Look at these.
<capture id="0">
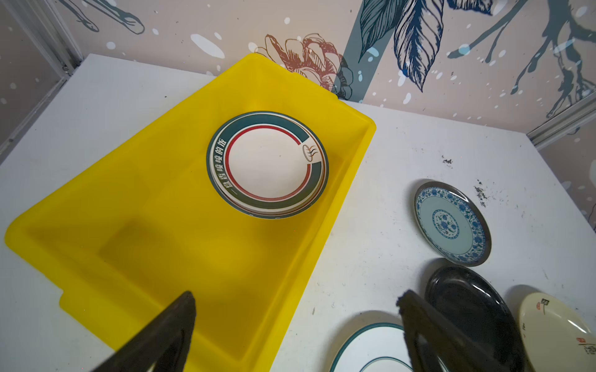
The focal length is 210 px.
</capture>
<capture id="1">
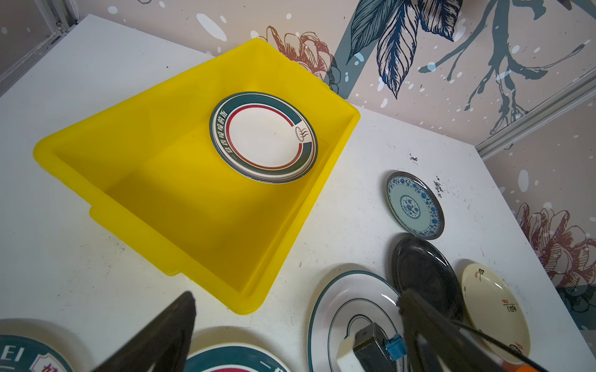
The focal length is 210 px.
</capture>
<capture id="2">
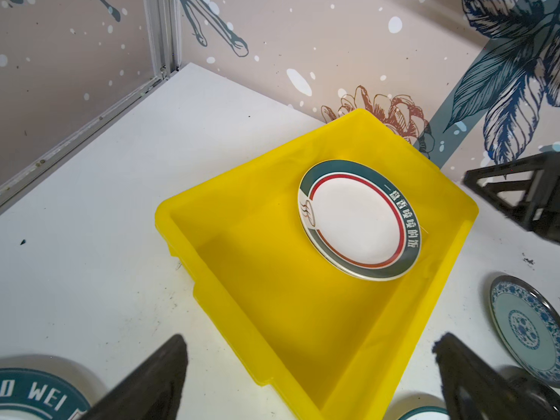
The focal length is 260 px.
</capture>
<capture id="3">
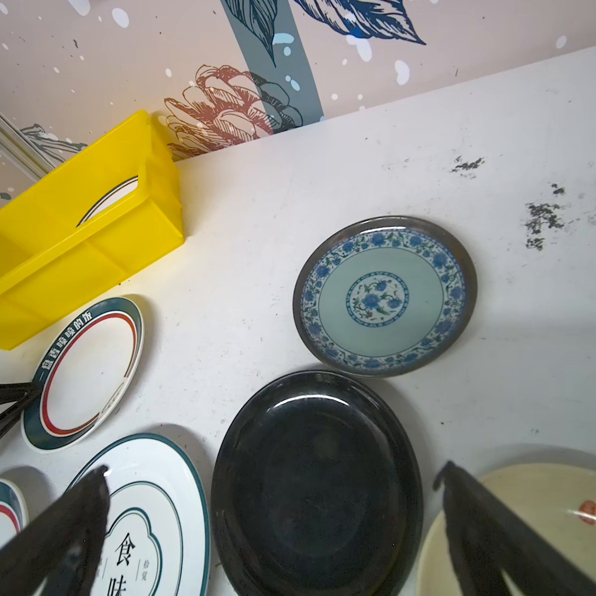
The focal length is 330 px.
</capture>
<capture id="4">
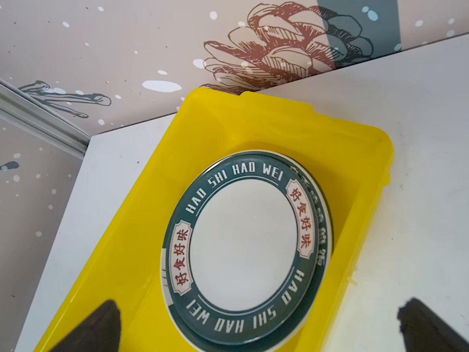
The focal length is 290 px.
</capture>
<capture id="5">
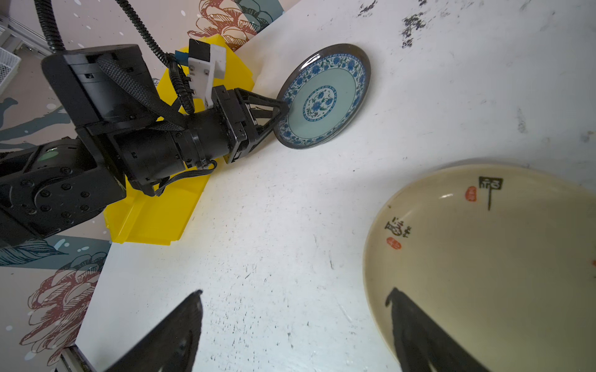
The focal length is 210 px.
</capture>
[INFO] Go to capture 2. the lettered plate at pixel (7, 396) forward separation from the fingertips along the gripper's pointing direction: 0.049m
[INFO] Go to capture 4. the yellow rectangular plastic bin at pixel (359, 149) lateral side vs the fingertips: right
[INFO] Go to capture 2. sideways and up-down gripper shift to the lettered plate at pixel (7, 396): left: 0.232m; down: 0.126m
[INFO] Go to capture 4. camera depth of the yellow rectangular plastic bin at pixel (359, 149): 0.241m
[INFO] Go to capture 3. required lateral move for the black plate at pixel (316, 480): right
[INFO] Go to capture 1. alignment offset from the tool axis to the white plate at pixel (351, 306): right: 0.080m; down: 0.205m
